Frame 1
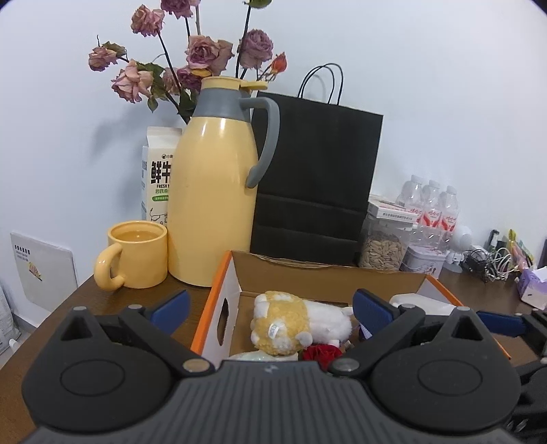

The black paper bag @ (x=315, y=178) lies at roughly 48 centimetres from the camera.
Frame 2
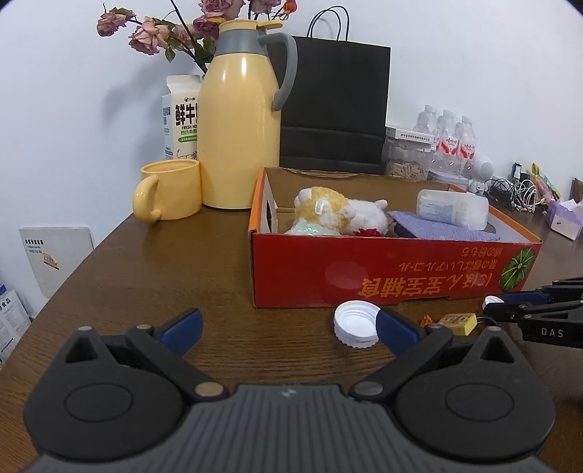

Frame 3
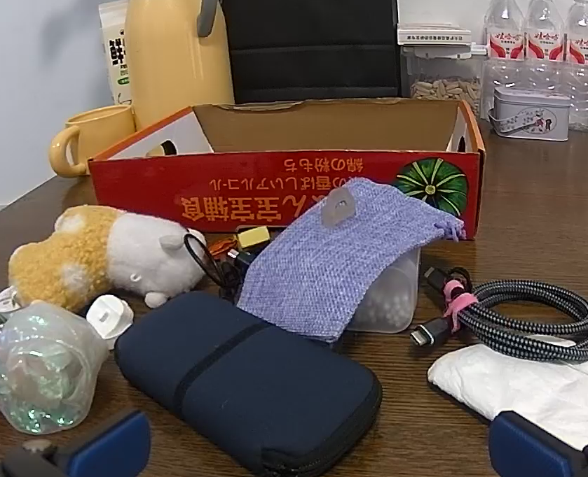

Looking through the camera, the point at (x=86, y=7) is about 88 centimetres away.
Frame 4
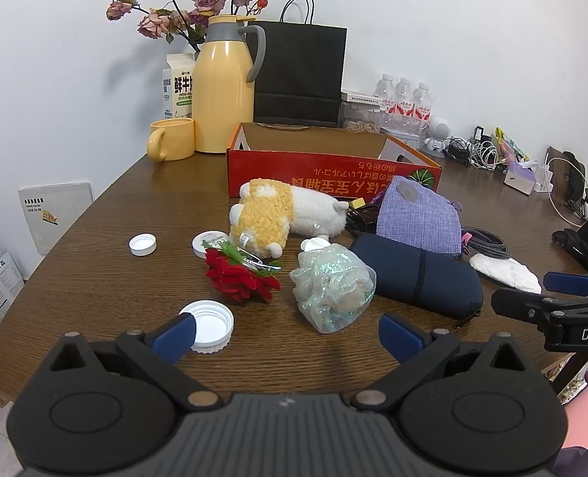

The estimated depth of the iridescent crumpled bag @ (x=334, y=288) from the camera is 19 centimetres.
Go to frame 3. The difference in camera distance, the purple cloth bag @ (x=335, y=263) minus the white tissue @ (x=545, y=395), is 6 centimetres.
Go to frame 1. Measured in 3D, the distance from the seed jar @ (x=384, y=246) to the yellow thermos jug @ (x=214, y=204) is 36 centimetres.
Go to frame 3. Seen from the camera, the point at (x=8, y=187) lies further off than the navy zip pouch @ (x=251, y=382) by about 89 centimetres.
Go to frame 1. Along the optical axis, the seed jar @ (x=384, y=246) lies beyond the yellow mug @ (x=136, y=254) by 18 centimetres.
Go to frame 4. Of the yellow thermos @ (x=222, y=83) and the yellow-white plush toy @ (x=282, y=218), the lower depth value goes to the yellow-white plush toy.
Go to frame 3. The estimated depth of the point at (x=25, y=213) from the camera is 55 centimetres.
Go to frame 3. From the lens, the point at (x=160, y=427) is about 23 centimetres away.
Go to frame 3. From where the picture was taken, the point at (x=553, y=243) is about 37 centimetres away.
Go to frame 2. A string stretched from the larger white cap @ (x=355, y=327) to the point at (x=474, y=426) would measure 15 centimetres.
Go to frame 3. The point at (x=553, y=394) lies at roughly 21 centimetres from the camera.
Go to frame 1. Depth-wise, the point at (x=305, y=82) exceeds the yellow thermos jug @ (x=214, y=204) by 16 centimetres.
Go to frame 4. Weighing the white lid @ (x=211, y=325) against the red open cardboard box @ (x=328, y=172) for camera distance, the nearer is the white lid.
